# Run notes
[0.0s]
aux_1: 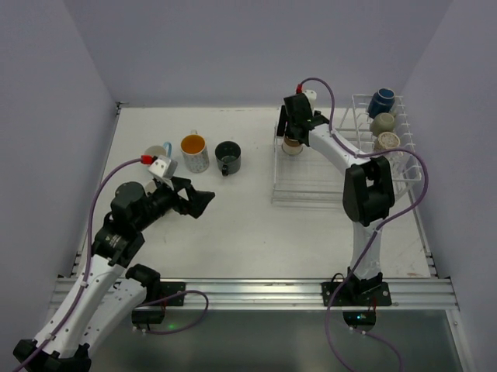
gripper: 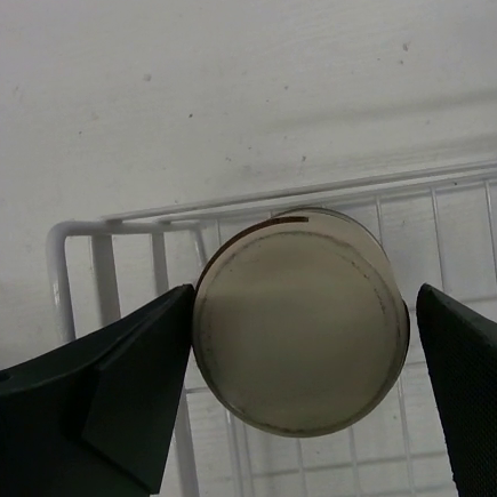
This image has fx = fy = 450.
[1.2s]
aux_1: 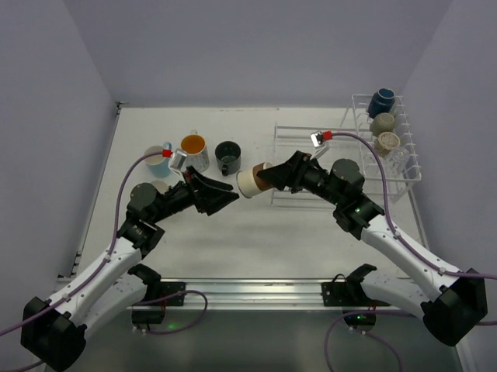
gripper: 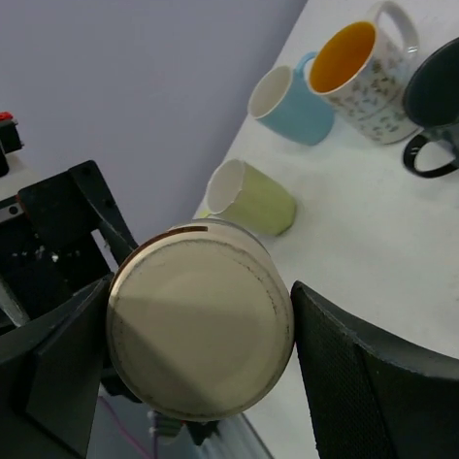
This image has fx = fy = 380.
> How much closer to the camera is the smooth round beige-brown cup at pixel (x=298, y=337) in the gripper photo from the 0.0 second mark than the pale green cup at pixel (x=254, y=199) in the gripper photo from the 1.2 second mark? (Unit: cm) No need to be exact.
36 cm
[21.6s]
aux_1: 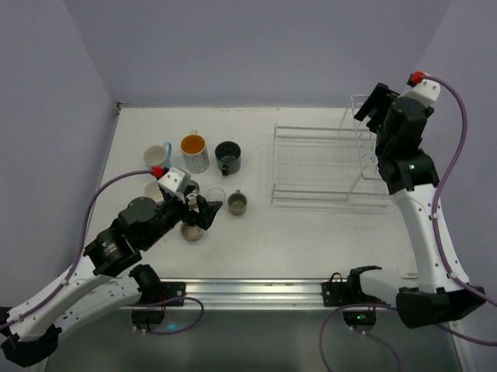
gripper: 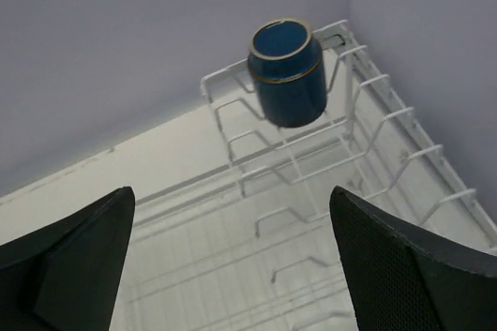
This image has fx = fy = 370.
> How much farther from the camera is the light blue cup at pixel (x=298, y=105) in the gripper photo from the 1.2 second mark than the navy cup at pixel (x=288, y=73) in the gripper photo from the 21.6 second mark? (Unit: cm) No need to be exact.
21 cm
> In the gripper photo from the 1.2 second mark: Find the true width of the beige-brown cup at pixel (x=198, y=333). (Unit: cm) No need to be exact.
~6 cm
